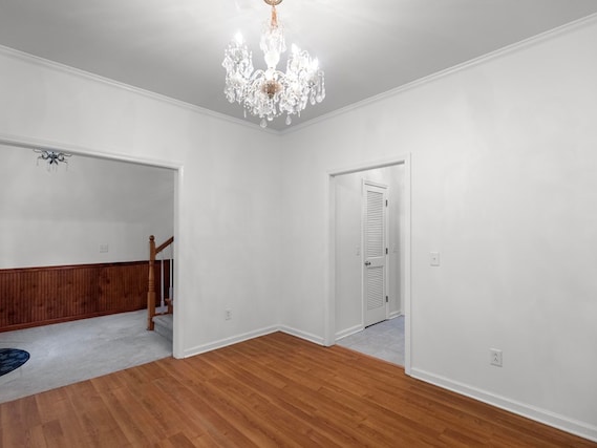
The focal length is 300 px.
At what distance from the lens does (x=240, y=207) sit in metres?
3.99

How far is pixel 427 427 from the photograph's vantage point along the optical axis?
224 cm

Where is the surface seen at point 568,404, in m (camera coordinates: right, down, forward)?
(1.91, 1.29, 2.25)

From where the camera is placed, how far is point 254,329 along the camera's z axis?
4096 mm

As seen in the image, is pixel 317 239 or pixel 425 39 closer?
pixel 425 39

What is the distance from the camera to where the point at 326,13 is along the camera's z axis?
2.06 metres

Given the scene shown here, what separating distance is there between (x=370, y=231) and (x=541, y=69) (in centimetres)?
277

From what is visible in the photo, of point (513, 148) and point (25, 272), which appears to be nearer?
point (513, 148)

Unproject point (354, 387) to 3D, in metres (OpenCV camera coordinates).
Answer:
(0.50, 1.50, 2.79)

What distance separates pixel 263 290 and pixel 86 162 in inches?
154

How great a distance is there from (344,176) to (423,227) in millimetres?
1501

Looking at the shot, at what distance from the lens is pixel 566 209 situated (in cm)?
229

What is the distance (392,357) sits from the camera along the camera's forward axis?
3497mm

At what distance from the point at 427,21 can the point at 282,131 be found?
8.26 ft

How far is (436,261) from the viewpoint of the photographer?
291cm

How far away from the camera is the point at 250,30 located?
2.23 meters

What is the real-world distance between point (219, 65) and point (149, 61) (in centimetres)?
61

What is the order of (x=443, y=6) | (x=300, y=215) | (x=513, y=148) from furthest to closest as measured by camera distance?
(x=300, y=215) → (x=513, y=148) → (x=443, y=6)

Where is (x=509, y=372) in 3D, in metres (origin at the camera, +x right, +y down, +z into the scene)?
(1.68, 1.19, 2.50)

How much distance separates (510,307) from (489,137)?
1.41 meters

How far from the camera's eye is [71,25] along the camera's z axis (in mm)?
2110

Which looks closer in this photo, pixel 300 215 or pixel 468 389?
pixel 468 389

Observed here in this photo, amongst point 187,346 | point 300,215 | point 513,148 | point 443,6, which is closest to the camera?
point 443,6
